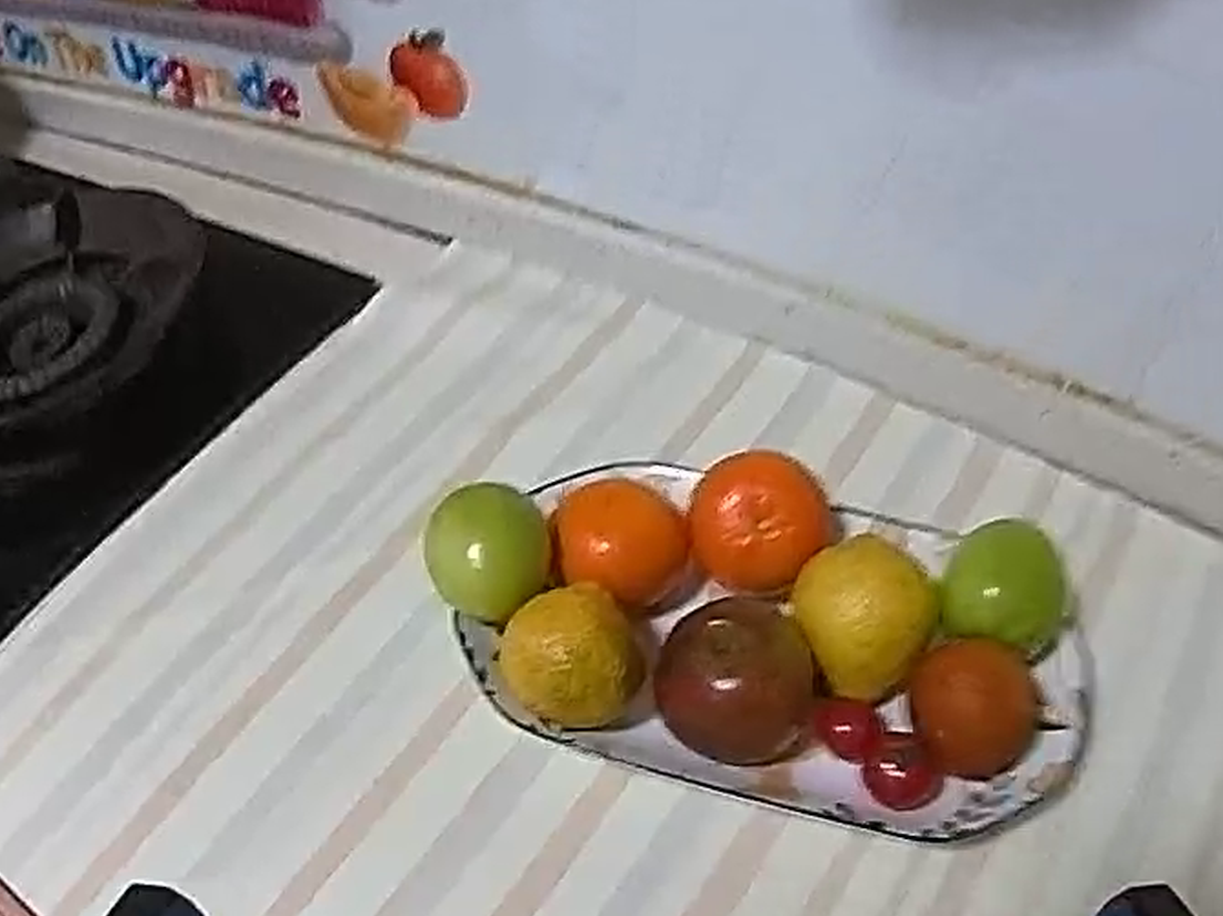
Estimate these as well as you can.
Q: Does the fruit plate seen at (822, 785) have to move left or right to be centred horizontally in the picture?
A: left
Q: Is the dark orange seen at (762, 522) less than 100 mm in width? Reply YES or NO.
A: YES
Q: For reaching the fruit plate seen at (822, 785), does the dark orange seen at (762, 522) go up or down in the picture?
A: down
